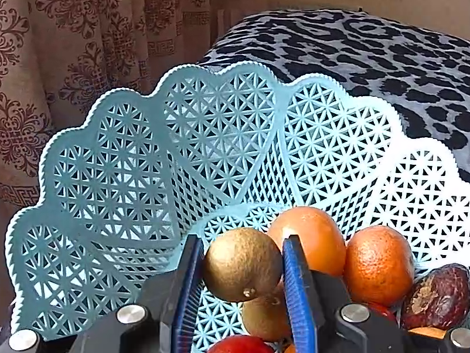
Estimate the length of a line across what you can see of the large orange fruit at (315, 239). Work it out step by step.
Physical span ≈ 3.6 cm
Endpoints: (278, 215), (344, 258)
Span in pixels = √((344 − 278)² + (258 − 215)²) = 79 px
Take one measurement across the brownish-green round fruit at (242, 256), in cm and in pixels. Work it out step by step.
Physical span ≈ 2.5 cm
Endpoints: (242, 227), (242, 301)
Span in pixels = 301 − 227 = 74 px
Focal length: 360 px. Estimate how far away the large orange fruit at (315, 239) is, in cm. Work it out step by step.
Depth = focal length × physical span ÷ span in pixels = 360 × 3.6 ÷ 79 = 16.4 cm
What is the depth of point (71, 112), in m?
0.567
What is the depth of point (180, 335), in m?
0.080
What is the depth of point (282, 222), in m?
0.159
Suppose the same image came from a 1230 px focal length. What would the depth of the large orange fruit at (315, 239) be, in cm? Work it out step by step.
Depth = focal length × physical span ÷ span in pixels = 1230 × 3.6 ÷ 79 = 56.1 cm
